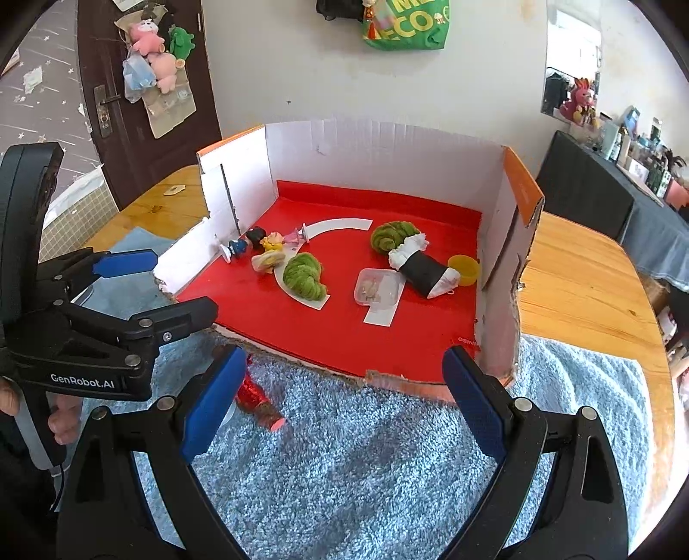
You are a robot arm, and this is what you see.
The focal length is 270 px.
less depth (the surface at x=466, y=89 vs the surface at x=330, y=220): The surface at x=330, y=220.
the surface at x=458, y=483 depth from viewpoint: 4.3 inches.
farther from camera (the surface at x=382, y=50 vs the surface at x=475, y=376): The surface at x=382, y=50.
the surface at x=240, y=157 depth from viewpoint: 10.3 inches.
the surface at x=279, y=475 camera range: 4.8 inches.
